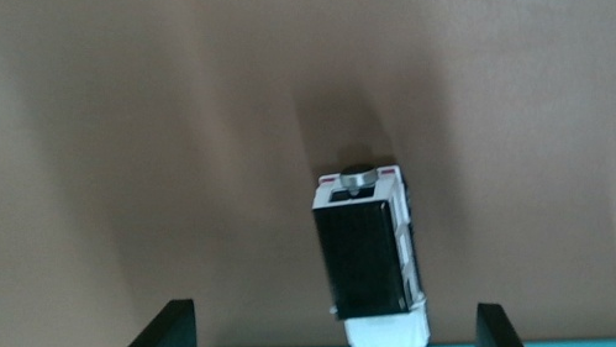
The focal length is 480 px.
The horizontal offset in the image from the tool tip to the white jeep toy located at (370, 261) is 11 mm to the right.
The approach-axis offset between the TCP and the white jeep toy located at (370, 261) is 98 mm.
